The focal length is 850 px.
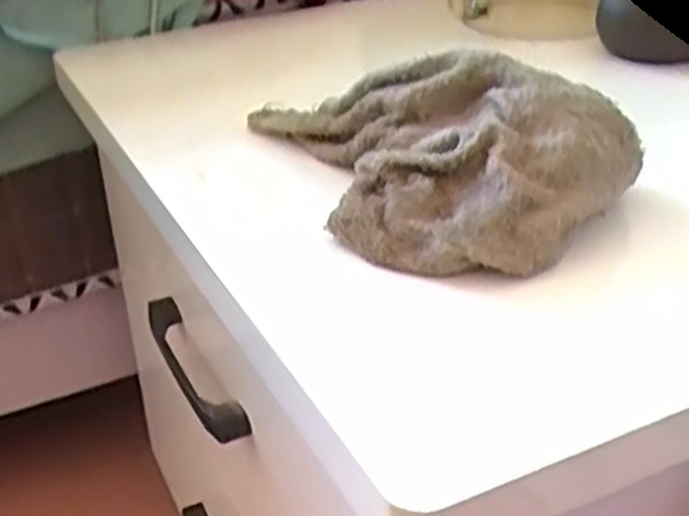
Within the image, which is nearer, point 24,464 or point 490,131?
point 490,131

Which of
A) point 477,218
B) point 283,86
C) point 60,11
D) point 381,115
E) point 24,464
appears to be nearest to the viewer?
point 477,218

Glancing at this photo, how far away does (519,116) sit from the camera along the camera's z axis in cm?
33.2

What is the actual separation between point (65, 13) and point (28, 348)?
0.988ft

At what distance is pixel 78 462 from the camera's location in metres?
0.769

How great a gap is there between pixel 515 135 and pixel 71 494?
1.985ft

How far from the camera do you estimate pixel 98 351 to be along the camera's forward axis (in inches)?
28.91

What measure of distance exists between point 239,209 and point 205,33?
14.5 cm

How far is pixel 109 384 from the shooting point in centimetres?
75.8

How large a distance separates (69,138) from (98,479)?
1.108 feet

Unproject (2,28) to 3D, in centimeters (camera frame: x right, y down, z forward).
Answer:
(-21.4, -14.4, 52.4)

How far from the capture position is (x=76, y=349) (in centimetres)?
72.9

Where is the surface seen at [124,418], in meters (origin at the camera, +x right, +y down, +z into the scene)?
(-0.200, 0.147, 0.770)

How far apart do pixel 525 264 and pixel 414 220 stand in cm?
4.4

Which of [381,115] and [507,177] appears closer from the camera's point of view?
[507,177]

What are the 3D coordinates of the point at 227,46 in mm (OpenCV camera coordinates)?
(-86, -156, 625)

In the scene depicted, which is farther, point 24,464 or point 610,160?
point 24,464

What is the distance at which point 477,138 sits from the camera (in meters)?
0.327

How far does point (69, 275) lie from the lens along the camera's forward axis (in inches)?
26.97

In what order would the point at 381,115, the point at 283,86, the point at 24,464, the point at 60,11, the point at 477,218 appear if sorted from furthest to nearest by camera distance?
the point at 24,464, the point at 283,86, the point at 60,11, the point at 381,115, the point at 477,218

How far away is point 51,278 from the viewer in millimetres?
671

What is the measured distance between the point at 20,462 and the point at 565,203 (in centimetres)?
60.8

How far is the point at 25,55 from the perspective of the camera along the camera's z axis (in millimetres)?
555
